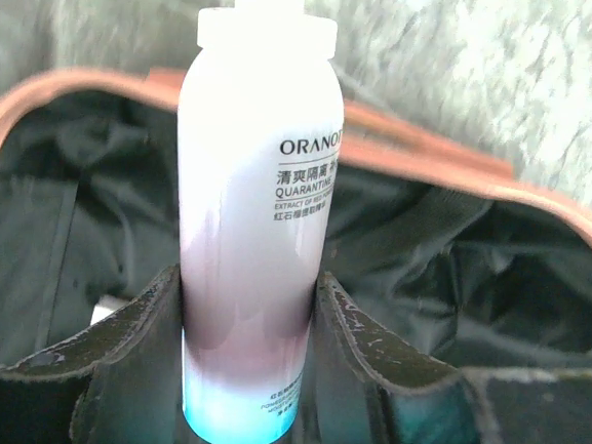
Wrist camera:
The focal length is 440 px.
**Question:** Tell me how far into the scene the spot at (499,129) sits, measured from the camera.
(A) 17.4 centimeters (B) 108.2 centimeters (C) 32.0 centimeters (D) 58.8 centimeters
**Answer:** (C) 32.0 centimeters

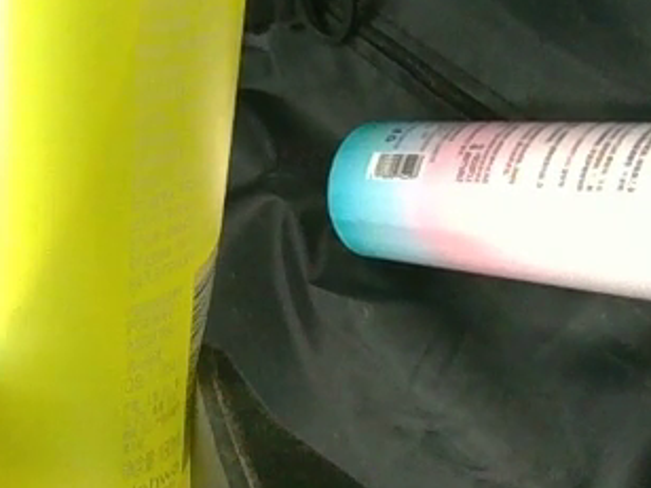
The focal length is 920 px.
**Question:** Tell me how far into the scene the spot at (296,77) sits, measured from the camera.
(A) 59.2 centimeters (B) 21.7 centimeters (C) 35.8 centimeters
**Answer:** (C) 35.8 centimeters

